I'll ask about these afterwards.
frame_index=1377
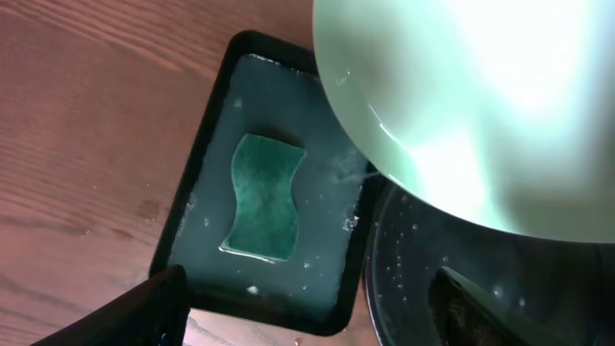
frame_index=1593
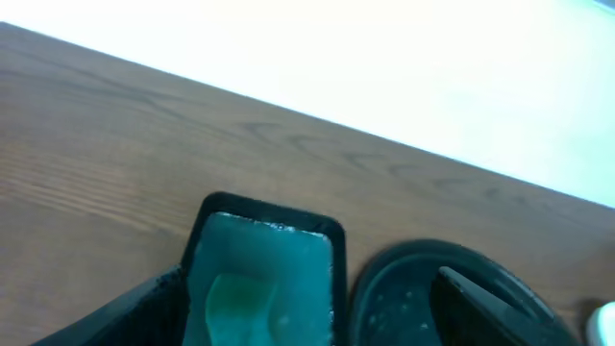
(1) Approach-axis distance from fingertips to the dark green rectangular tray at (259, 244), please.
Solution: 24.6 centimeters
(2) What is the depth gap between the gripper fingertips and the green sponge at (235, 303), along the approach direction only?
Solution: 15.4 centimeters
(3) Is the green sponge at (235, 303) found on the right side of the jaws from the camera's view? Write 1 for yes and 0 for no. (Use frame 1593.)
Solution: 0
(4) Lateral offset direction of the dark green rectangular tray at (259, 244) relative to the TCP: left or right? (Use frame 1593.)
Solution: left
